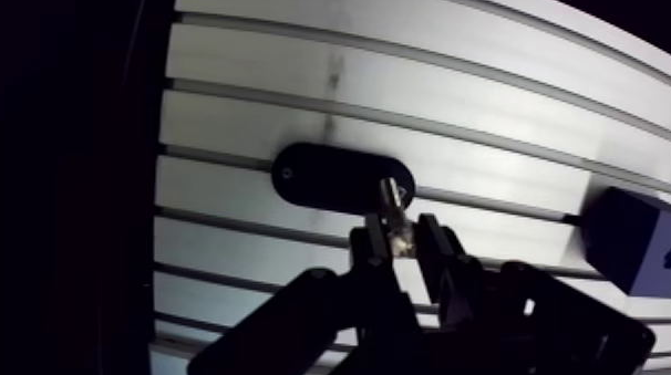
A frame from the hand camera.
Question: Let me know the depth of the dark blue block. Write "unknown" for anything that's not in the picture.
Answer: 277 mm

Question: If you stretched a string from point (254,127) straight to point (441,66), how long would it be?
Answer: 142 mm

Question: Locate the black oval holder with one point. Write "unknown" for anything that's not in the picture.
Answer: (321,178)

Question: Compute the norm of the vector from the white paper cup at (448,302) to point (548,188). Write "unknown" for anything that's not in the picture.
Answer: unknown

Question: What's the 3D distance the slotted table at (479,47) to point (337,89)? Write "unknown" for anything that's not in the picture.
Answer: 111 mm

